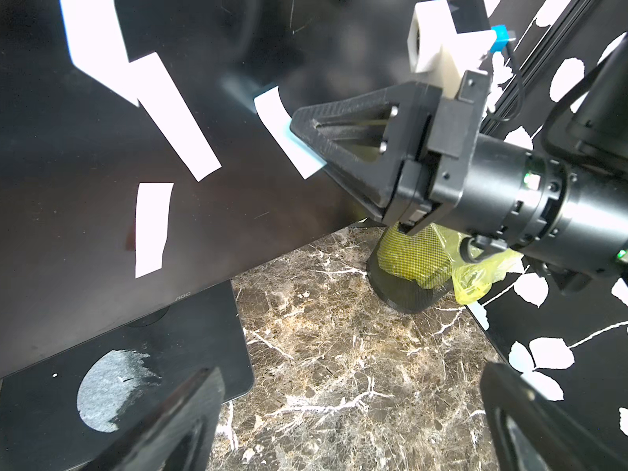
(1) How far must the end effector travel sideways and vertically to aim directly at the sticky note near (279,130)?
Solution: 1.9 inches left, 2.4 inches up.
(2) What is the projected distance from the fingertips to the sticky note near (279,130) along the approach direction?
Solution: 5.5 inches.
